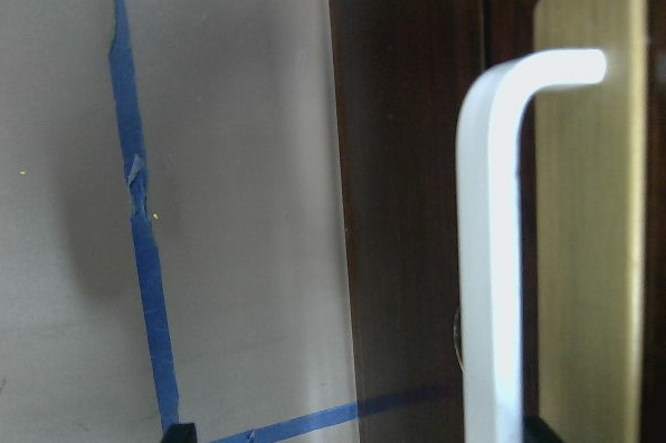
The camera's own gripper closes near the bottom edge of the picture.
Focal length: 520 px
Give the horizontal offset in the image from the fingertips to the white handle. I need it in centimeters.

right: 3.3 cm

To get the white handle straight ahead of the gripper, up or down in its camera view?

up

